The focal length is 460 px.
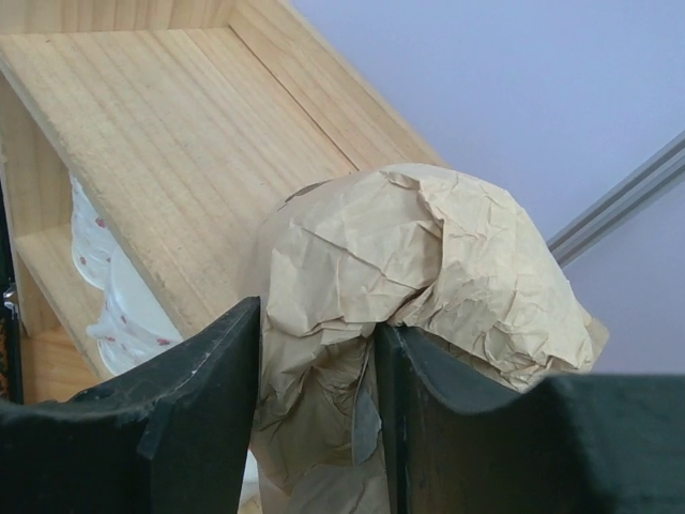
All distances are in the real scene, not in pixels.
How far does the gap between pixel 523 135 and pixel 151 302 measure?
428 millimetres

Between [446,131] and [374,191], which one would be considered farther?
[446,131]

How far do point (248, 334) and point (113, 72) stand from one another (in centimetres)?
26.9

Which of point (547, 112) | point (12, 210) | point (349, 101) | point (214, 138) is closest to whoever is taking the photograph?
point (214, 138)

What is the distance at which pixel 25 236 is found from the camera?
0.436 meters

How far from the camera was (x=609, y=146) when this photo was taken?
1.707 ft

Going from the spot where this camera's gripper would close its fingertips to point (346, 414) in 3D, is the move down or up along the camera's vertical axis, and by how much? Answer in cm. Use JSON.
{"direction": "down", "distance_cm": 2.9}

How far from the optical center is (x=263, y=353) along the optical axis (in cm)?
13.0

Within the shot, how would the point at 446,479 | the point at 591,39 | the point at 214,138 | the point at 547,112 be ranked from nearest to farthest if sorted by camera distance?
the point at 446,479
the point at 214,138
the point at 591,39
the point at 547,112

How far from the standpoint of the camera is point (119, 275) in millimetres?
330

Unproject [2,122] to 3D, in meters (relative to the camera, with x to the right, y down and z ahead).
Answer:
(-0.253, -0.100, 0.334)

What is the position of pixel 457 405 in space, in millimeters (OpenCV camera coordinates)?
(16, 21, 65)

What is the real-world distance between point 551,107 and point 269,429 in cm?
48.2

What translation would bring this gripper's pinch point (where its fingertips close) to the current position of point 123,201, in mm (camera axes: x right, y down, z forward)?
(-114, -48, 104)

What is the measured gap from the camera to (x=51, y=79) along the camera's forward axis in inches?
11.06

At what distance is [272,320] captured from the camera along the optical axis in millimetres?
126

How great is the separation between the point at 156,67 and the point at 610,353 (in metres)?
0.546

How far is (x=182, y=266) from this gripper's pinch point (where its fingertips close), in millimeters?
125

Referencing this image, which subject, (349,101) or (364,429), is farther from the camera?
(349,101)

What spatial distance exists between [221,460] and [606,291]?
1.877ft

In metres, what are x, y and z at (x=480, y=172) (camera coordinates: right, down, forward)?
(0.168, -0.103, 0.563)

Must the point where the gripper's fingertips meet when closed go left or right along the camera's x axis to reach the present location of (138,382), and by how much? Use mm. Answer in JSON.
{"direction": "left", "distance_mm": 27}

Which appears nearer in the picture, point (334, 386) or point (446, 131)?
point (334, 386)

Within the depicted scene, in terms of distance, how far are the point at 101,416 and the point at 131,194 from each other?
0.236m

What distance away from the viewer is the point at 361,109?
34.2cm

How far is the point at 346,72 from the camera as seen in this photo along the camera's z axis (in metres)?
0.339

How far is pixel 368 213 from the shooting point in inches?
5.21
